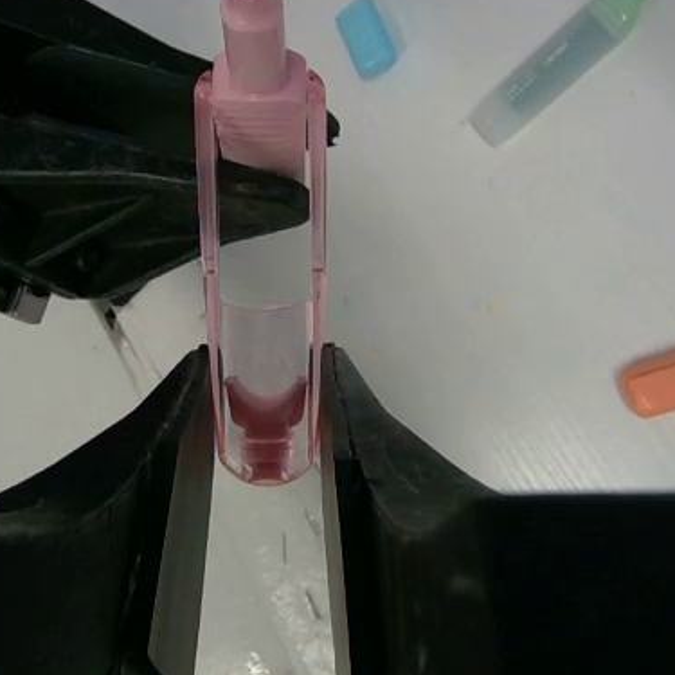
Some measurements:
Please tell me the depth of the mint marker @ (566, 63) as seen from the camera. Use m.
0.337 m
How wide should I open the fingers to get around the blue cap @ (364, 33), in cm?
2.6 cm
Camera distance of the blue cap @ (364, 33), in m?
0.396 m
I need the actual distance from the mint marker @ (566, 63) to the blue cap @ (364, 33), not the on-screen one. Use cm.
11.3 cm
